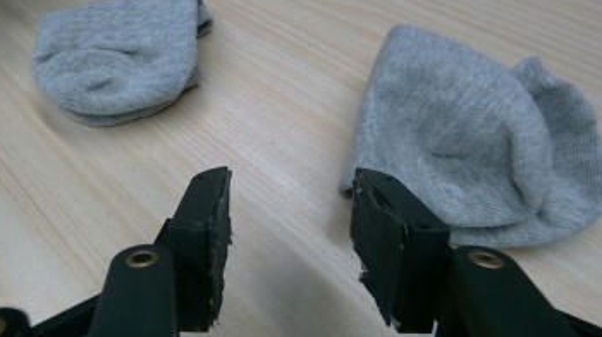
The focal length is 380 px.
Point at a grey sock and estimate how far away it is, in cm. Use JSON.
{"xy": [114, 61], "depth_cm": 16.6}
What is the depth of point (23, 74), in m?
0.187
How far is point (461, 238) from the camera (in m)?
0.128
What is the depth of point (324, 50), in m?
0.189
